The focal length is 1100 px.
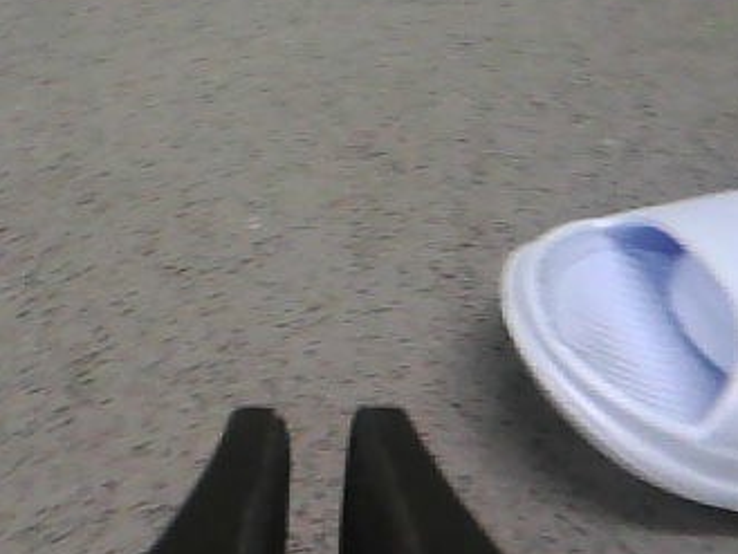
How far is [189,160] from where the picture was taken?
388 mm

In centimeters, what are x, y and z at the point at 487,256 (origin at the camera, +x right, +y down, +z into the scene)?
(3.8, -0.7, 35.9)

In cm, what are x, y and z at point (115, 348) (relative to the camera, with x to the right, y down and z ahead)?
(-7.2, 2.0, 31.3)

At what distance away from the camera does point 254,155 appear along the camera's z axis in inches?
15.46

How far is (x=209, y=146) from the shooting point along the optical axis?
1.297 feet

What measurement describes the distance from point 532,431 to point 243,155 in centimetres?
15.1

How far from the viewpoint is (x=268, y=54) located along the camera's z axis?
451 mm

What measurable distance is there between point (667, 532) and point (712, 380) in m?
0.039

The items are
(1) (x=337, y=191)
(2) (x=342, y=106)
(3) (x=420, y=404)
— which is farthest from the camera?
(2) (x=342, y=106)

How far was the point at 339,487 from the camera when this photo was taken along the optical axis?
283 mm

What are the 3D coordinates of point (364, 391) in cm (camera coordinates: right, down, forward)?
(-0.1, 3.1, 30.9)

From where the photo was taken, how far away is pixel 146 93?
42.0 centimetres

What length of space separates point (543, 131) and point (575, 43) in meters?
0.077

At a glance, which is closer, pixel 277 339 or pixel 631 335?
pixel 631 335

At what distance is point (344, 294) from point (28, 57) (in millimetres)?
185

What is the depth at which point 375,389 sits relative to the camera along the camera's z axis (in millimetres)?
310

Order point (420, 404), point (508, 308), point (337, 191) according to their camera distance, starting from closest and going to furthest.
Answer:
1. point (508, 308)
2. point (420, 404)
3. point (337, 191)

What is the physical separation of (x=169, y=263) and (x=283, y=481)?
0.253 m

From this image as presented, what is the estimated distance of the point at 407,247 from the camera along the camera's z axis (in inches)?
14.17

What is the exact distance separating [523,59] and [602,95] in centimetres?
3.9

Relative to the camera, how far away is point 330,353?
319 mm

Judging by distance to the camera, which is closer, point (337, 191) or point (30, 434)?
point (30, 434)

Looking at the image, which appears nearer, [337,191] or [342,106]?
[337,191]
